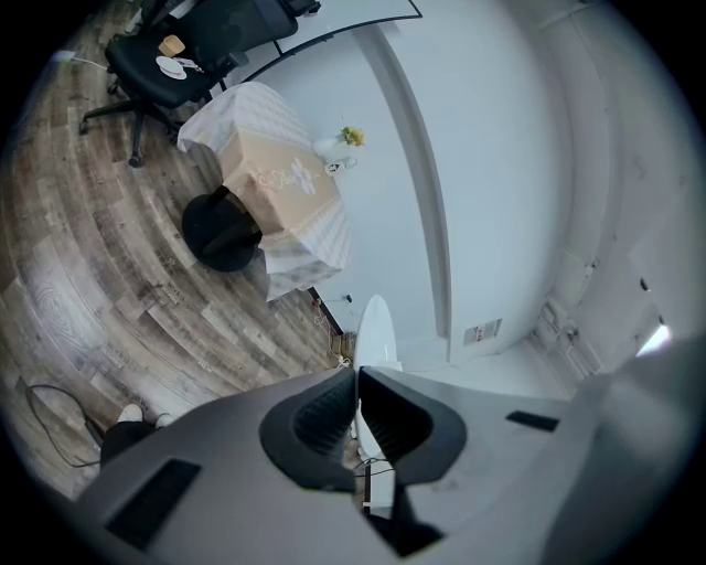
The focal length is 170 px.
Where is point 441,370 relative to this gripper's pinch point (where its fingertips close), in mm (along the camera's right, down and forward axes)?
(1383, 1372, 2306)

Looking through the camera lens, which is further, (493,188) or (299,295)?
(299,295)

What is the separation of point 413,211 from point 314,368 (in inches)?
61.59

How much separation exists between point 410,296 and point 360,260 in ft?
2.108

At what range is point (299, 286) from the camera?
2.141ft

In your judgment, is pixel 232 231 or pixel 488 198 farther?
pixel 488 198

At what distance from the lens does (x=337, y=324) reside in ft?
6.078

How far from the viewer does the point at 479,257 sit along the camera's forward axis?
1.228 metres

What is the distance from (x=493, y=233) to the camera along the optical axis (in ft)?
3.584

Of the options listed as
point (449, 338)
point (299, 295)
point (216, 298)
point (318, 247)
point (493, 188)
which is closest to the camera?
point (318, 247)

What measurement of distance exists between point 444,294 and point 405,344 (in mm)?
898

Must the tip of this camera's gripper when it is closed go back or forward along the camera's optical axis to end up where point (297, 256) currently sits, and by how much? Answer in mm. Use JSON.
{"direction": "forward", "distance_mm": 372}

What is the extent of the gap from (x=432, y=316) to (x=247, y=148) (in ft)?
6.523

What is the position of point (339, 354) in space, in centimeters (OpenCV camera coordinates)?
(-20.9, 76.1, 171.4)

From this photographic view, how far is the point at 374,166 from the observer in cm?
102.3

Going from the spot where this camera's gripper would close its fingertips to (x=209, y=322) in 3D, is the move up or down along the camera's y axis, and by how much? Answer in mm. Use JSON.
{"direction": "down", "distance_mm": 138}

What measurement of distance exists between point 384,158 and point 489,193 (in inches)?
31.72

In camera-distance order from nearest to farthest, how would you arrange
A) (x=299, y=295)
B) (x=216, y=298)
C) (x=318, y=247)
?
(x=318, y=247), (x=216, y=298), (x=299, y=295)

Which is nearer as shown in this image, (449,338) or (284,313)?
(284,313)

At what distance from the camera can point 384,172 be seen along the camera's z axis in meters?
1.044

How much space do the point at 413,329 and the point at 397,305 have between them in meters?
0.467

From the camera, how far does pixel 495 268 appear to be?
1268mm

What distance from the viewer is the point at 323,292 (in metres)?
1.614

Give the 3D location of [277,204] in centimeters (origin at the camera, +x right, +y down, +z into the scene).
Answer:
(-20.7, -20.6, 37.5)

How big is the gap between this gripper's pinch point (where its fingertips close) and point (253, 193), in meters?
0.422

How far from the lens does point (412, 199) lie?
1.133m

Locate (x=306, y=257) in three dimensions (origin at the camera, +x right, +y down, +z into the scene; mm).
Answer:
(-162, -85, 496)
